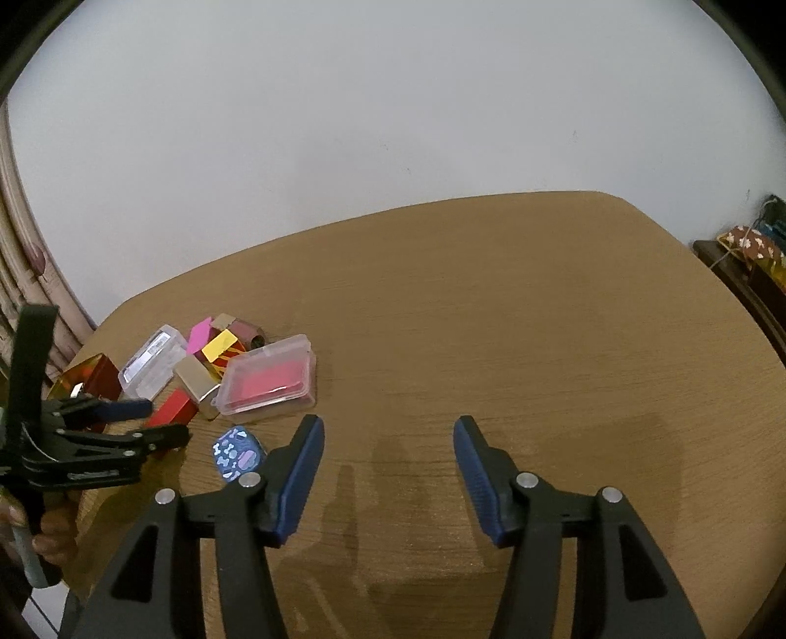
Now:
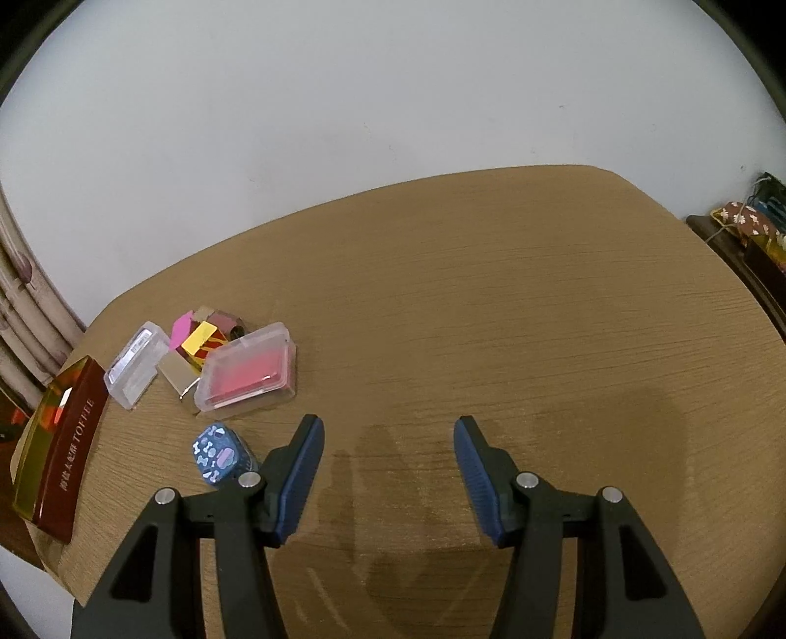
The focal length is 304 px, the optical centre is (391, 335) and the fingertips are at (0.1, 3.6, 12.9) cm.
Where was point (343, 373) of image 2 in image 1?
[361, 385]
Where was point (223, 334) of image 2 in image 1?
[243, 344]
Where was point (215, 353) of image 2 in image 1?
[235, 361]
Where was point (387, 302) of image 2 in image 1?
[404, 319]
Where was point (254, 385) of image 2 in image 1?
[275, 392]
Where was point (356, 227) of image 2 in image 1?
[375, 245]
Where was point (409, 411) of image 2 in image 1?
[422, 423]
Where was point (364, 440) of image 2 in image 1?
[378, 449]
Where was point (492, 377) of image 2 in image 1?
[500, 393]
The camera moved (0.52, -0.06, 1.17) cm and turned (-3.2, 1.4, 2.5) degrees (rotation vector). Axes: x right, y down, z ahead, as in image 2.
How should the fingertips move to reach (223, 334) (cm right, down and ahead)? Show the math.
Match in image 1: (243, 344)
Lens distortion: too large to triangulate
Depth ≈ 20.8 cm
Right of the camera ≈ -12.9 cm
Down from the camera ≈ 0.0 cm
From the fingertips = (right, down, depth) - fingertips = (-12.9, 0.0, 20.8) - (0.1, 3.6, 12.9) = (-13.0, -3.6, 7.9) cm
Between the fingers? no
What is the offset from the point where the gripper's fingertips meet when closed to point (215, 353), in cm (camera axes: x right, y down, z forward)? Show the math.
Match in image 1: (235, 361)
Lens distortion: too large to triangulate
Depth ≈ 19.6 cm
Right of the camera ≈ -12.9 cm
Down from the camera ≈ 1.3 cm
From the fingertips = (right, down, depth) - fingertips = (-12.9, 1.3, 19.6) - (0.1, 3.6, 12.9) = (-13.0, -2.3, 6.7) cm
Between the fingers? no
